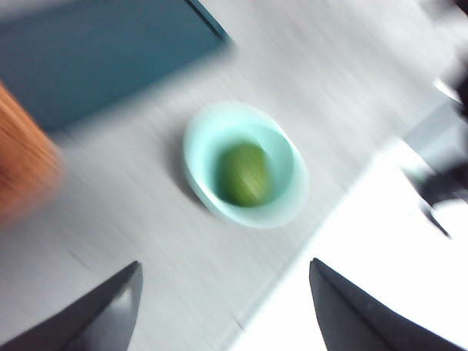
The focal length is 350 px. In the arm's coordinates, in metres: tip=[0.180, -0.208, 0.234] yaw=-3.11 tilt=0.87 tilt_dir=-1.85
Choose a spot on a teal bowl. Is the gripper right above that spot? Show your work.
Teal bowl: pixel (199, 147)
Where the gripper would land: (146, 325)
Offset right in the picture ~ 0.034 m
Offset up in the picture ~ 0.170 m
Picture right, in the arm's axes = (cos(yaw), sin(yaw)) = (cos(-3.11), sin(-3.11)) = (-1.000, -0.032)
Picture up, in the arm's axes = (-sin(yaw), cos(yaw)) = (0.032, -1.000)
Move = offset right * picture right + offset up * picture up = 0.034 * (-1.000, -0.032) + 0.170 * (0.032, -1.000) = (-0.029, -0.171) m
Target = tip + move = (0.180, -0.208) + (-0.029, -0.171) = (0.151, -0.379) m
Distance to move = sqrt((-0.029)**2 + (-0.171)**2) = 0.173 m
Lined up (within 0.02 m)? 0.173 >= 0.02, so no
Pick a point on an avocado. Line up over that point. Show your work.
Avocado: pixel (244, 174)
Where the gripper would land: (146, 325)
Offset right in the picture ~ 0.075 m
Offset up in the picture ~ 0.135 m
Picture right, in the arm's axes = (cos(yaw), sin(yaw)) = (cos(-3.11), sin(-3.11)) = (-1.000, -0.032)
Picture up, in the arm's axes = (-sin(yaw), cos(yaw)) = (0.032, -1.000)
Move = offset right * picture right + offset up * picture up = 0.075 * (-1.000, -0.032) + 0.135 * (0.032, -1.000) = (-0.071, -0.137) m
Target = tip + move = (0.180, -0.208) + (-0.071, -0.137) = (0.109, -0.345) m
Distance to move = sqrt((-0.071)**2 + (-0.137)**2) = 0.154 m
Already lined up (within 0.02 m)? 0.154 >= 0.02, so no
